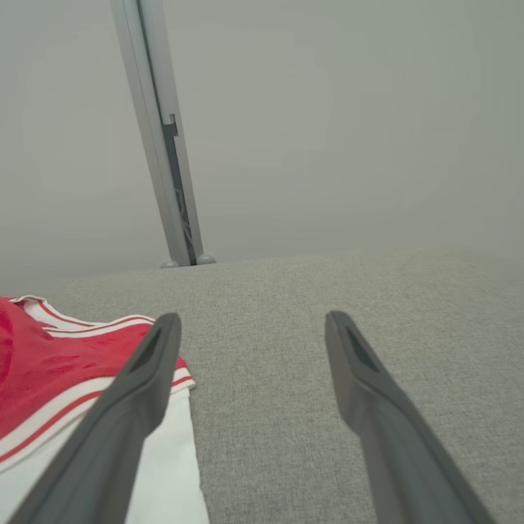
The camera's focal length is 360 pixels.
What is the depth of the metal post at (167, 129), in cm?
60.5
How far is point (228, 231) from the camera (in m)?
0.720
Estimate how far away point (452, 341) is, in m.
0.263
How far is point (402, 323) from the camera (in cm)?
28.5
